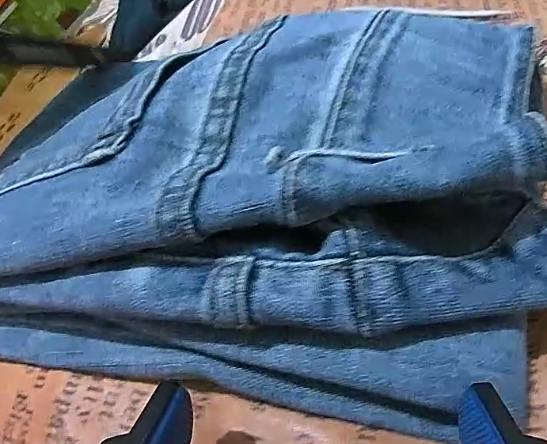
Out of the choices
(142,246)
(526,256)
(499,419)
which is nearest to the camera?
(499,419)

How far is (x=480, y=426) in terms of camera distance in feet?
0.297

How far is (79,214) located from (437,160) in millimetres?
108

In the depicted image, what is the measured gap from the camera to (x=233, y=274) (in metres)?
0.127

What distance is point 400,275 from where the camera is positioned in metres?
0.117

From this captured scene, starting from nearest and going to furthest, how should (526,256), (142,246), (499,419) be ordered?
(499,419) → (526,256) → (142,246)

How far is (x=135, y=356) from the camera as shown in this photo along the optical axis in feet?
0.473

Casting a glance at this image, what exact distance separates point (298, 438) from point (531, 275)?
7.6 cm

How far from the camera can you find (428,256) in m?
0.118

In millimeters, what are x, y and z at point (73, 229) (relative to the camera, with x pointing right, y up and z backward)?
(-63, -1, -146)

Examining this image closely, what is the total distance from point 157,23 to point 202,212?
0.994 feet

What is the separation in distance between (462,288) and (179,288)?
0.075 m

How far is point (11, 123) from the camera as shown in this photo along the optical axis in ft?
2.589

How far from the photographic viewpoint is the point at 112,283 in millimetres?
141

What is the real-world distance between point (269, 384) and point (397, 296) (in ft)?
0.144

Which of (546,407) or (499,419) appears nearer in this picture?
(499,419)

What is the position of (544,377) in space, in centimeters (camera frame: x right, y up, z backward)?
(8.0, -4.5, -12.4)

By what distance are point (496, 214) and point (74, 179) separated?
5.34 inches

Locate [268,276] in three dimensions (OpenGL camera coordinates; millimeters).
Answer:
(-1, -14, -124)

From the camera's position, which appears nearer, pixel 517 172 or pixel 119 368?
pixel 517 172

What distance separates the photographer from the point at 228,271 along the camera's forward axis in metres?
0.128

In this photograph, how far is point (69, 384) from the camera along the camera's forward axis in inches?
5.81

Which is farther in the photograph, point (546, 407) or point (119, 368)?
point (119, 368)
